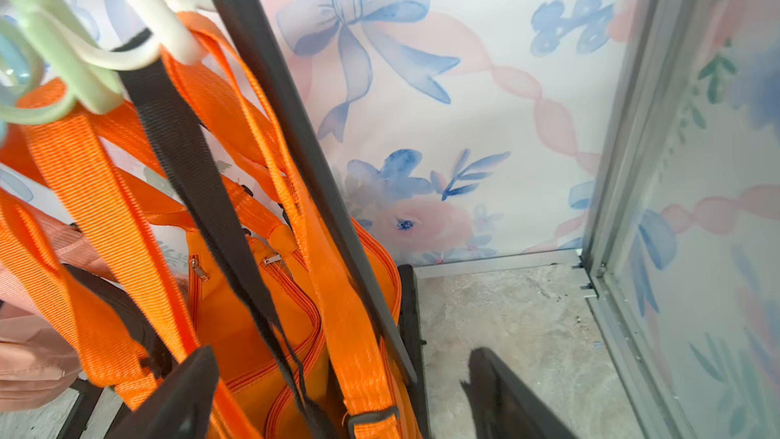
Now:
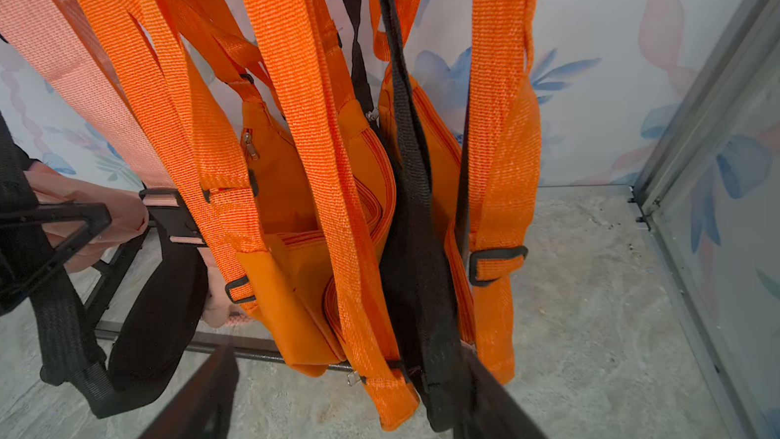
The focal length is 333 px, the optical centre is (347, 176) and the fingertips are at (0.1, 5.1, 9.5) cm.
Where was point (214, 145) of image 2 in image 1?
[100, 354]
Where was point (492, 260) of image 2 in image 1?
[366, 424]
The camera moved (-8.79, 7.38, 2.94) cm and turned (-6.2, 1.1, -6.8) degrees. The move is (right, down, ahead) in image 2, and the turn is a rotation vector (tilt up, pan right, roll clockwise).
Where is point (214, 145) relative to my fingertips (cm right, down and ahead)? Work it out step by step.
Match in image 1: (100, 354)
Lens distortion: small, but non-square pixels can throw off triangulation
Estimated depth ~ 17.4 cm
Right of the camera = (x - centre x) * depth / focal length = (214 - 347) * 17.4 / 333 = -6.9 cm
Down from the camera = (y - centre y) * depth / focal length = (145 - 176) * 17.4 / 333 = -1.6 cm
From the fingertips = (right, down, depth) - fingertips = (-6.9, -1.6, 17.4) - (0.1, 5.1, 9.5) = (-7.0, -6.7, 7.9) cm
Between the fingers? no
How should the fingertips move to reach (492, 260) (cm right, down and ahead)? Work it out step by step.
Match in image 1: (366, 424)
Lens distortion: small
With the camera's turn undone = (366, 424) rotated by (6.2, -1.1, 6.8) degrees = (333, 372)
Parallax in x = 333 - 492 = -159 px
Pixels from centre = 333 - 347 = -14 px
Depth = (focal length * move right - pixels from centre * move ahead) / parallax = (333 * (-8.79) - (-14) * 2.94) / (-159) = (-2927.07 - (-41.16)) / (-159) = -2885.91 / (-159) = 18.2 cm
Right of the camera ~ 8.0 cm
Down from the camera ~ 4.3 cm
From the fingertips = (right, down, depth) - fingertips = (8.0, 4.3, 18.2) - (0.1, 5.1, 9.5) = (7.9, -0.8, 8.7) cm
Between the fingers? no
